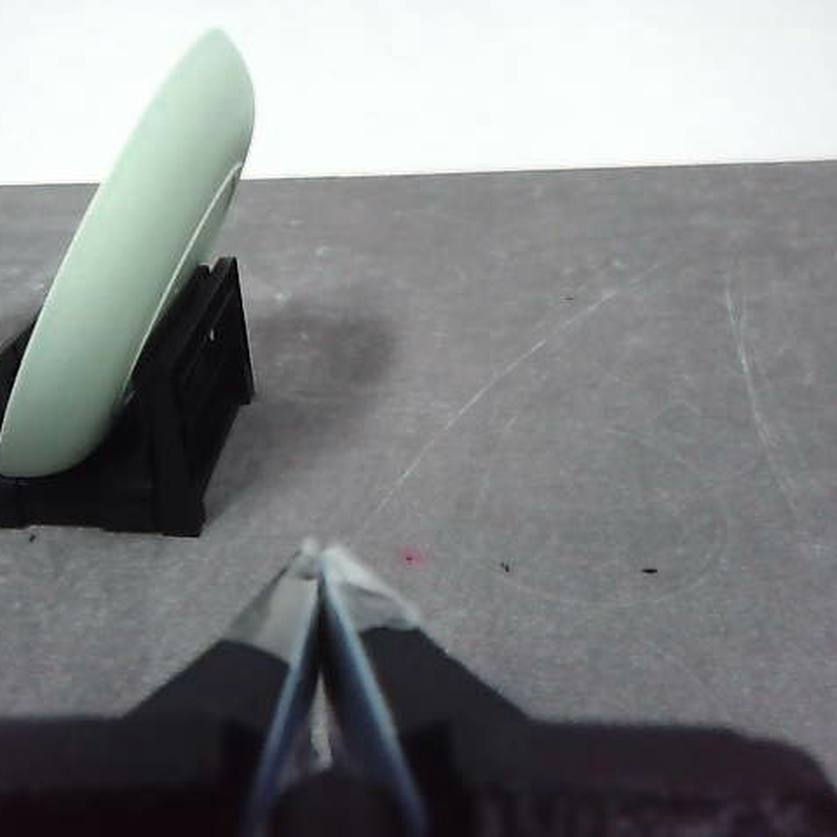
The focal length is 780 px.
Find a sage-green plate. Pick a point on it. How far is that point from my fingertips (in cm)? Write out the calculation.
Where the fingertips would meet: at (321, 567), depth ≈ 13.4 cm
Sage-green plate: at (152, 222), depth ≈ 24.8 cm
Ahead = object depth - fingertip depth = 24.8 - 13.4 = 11.4 cm
Right of the fingertips ≈ -5.4 cm
Down from the fingertips ≈ -8.7 cm
Total distance = √(ahead² + right² + down²) = √(11.4² + (-5.4)² + (-8.7)²) = 15.3 cm
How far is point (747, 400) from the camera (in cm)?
38.9
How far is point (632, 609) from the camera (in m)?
0.28
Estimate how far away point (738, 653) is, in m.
0.26
